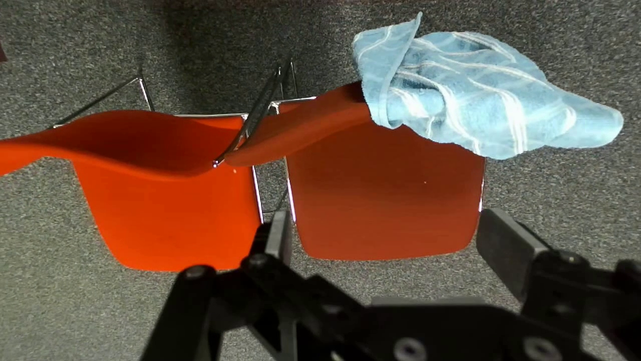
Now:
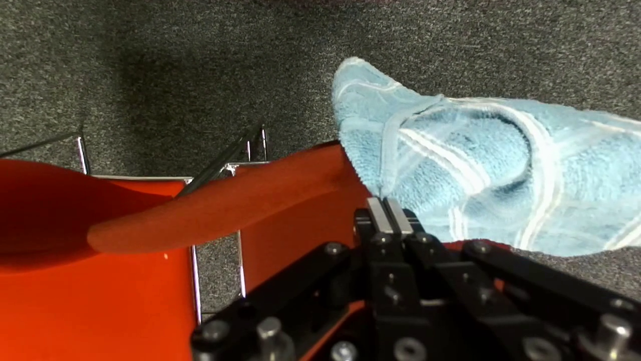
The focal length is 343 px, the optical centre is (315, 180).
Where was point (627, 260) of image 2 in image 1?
[614, 160]
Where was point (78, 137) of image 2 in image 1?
[139, 79]
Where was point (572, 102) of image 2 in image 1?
[576, 16]
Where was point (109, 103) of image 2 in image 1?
[160, 47]
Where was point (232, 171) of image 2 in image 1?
[276, 107]
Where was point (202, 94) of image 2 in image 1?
[236, 34]
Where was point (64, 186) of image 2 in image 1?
[170, 126]
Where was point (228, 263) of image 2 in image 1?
[271, 177]
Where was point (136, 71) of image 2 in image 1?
[179, 17]
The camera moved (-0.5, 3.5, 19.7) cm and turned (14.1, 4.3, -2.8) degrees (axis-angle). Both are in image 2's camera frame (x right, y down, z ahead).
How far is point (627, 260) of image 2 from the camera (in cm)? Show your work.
In image 1: (614, 160)
Lens distortion: small
Without the rotation = (614, 160) rotated by (-14.1, -4.3, 2.8) degrees = (575, 257)
Shift in x = 575 - 627 = -52 px
Pixels from centre = 575 - 315 = 260 px
Depth = (focal length * move right - pixels from centre * move ahead) / shift = (343 * (-0.5) - 260 * 19.7) / (-52) = (-171.5 - 5122) / (-52) = -5293.5 / (-52) = 101.8 cm
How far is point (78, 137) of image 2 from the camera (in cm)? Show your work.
In image 1: (139, 79)
Lens distortion: small
Without the rotation = (139, 79) rotated by (-14.1, -4.3, 2.8) degrees = (117, 155)
Shift in x = 117 - 78 = 39 px
Pixels from centre = 117 - 315 = -198 px
Depth = (focal length * move right - pixels from centre * move ahead) / shift = (343 * (-0.5) - (-198) * 19.7) / 39 = (-171.5 - (-3900.6)) / 39 = 3729.1 / 39 = 95.6 cm
